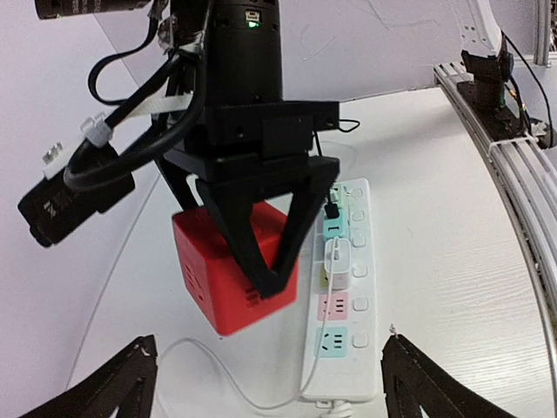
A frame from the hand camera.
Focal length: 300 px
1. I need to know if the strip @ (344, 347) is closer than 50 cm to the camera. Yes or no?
Yes.
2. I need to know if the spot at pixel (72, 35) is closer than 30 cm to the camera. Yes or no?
No.
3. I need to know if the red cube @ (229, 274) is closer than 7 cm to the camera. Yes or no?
No.
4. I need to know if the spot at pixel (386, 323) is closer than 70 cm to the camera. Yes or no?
Yes.
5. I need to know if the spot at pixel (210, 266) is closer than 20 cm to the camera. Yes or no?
Yes.
